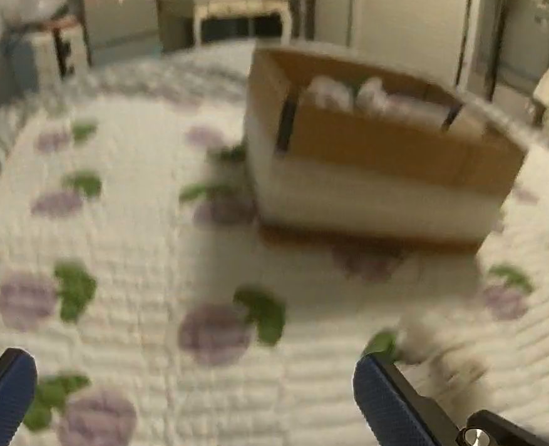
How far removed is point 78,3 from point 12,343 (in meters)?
1.769

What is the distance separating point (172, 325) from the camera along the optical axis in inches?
9.03

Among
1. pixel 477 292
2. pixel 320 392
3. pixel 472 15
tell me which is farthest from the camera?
pixel 472 15

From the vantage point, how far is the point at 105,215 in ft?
0.926

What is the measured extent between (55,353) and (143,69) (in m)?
0.479

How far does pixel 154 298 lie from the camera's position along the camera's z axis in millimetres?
241

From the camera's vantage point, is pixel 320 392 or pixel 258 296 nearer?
pixel 320 392

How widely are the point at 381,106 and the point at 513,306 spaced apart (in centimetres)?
22.0

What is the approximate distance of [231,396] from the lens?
200 millimetres

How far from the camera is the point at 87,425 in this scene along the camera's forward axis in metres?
0.171

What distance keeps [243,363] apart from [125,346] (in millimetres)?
72

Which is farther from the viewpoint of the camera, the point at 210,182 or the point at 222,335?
the point at 210,182

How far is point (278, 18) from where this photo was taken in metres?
2.296

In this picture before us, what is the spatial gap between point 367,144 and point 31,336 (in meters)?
0.242

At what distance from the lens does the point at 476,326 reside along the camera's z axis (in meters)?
0.258

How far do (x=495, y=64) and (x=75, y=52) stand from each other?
317.2 centimetres

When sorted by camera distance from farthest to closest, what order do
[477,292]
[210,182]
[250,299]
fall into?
1. [210,182]
2. [477,292]
3. [250,299]

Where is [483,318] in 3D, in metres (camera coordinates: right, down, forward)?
(0.167, 0.069, 0.264)

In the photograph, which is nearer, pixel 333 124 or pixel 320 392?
pixel 320 392

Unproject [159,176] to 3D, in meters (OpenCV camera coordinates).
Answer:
(-0.100, -0.042, 0.330)

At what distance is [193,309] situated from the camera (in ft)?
0.786

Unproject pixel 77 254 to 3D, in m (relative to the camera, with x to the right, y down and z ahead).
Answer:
(-0.139, 0.022, 0.249)

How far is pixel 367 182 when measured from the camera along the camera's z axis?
0.253m
